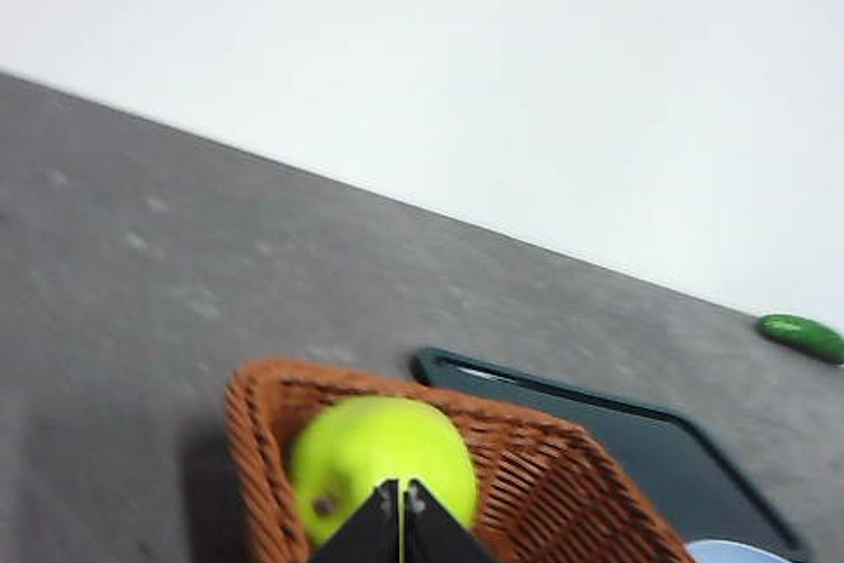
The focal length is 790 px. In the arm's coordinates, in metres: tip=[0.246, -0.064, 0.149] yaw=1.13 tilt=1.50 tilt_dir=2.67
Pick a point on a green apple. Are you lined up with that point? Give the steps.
Green apple: at (375, 459)
Going straight down, the gripper lands: below the picture
Offset right in the picture ≈ 0.021 m
Offset up in the picture ≈ 0.116 m
Picture right, in the arm's axes = (cos(yaw), sin(yaw)) = (cos(1.13), sin(1.13)) = (0.427, 0.904)
Picture up, in the arm's axes = (-sin(yaw), cos(yaw)) = (-0.904, 0.427)
Move = offset right · picture right + offset up · picture up = 0.021 · (0.427, 0.904) + 0.116 · (-0.904, 0.427) = (-0.096, 0.069) m
Goal = tip + move = (0.246, -0.064) + (-0.096, 0.069) = (0.150, 0.005) m
Length of the move = √((-0.096)² + 0.069²) = 0.118 m
Lined up (within 0.02 m)? 0.118 ≥ 0.02, so no
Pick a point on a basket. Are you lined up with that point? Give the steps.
Basket: at (563, 485)
Going straight down, the gripper lands: below the picture
Offset right in the picture ≈ 0.130 m
Offset up in the picture ≈ 0.209 m
Picture right, in the arm's axes = (cos(yaw), sin(yaw)) = (cos(1.13), sin(1.13)) = (0.427, 0.904)
Picture up, in the arm's axes = (-sin(yaw), cos(yaw)) = (-0.904, 0.427)
Move = offset right · picture right + offset up · picture up = 0.130 · (0.427, 0.904) + 0.209 · (-0.904, 0.427) = (-0.133, 0.207) m
Goal = tip + move = (0.246, -0.064) + (-0.133, 0.207) = (0.113, 0.143) m
Length of the move = √((-0.133)² + 0.207²) = 0.246 m
Lined up (within 0.02 m)? 0.246 ≥ 0.02, so no
